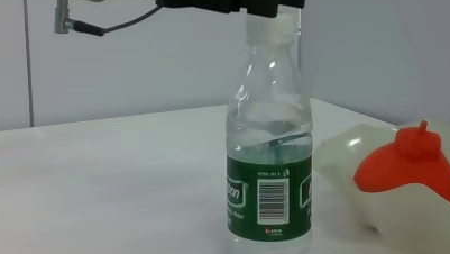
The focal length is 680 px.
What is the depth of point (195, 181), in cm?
67.4
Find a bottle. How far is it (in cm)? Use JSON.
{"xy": [271, 143], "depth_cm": 45.6}
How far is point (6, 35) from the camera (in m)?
0.863
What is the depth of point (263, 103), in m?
0.461
